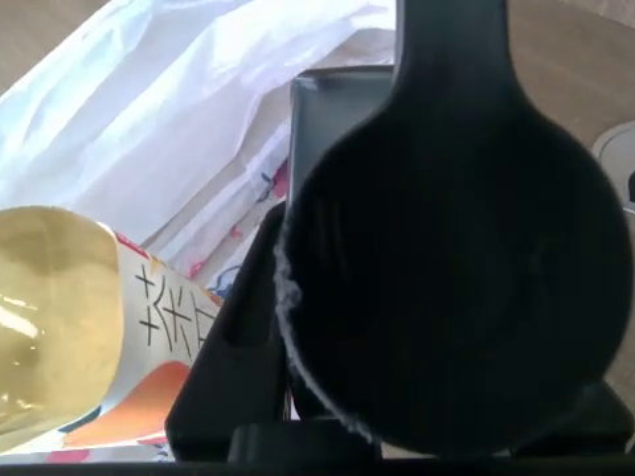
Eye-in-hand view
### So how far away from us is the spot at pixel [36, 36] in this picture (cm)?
approx. 40.8 cm

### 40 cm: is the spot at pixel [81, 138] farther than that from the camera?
no

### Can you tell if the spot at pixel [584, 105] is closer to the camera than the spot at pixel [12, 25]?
yes

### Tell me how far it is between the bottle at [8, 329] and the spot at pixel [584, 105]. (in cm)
approx. 28.4 cm

